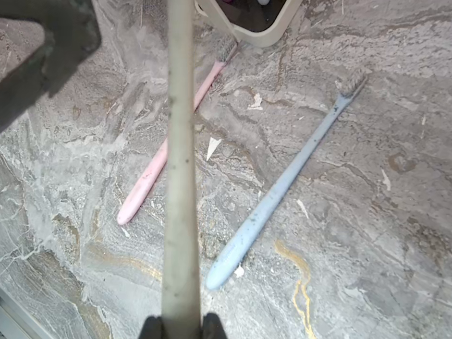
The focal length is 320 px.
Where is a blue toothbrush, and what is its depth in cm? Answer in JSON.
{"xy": [281, 186], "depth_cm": 23.8}
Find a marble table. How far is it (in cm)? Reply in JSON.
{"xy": [439, 216], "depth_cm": 19.7}
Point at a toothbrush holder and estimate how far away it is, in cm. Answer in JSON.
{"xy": [256, 35], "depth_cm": 25.1}
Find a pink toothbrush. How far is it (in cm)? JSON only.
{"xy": [156, 165], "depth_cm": 29.3}
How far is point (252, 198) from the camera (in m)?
0.25
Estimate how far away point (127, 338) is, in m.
0.29
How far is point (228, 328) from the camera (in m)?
0.25
